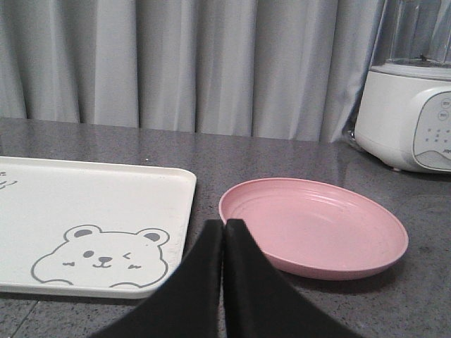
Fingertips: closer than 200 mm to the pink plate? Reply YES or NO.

NO

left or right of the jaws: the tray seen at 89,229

left

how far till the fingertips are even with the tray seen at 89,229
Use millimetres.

216 mm

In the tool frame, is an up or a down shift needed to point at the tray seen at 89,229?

down

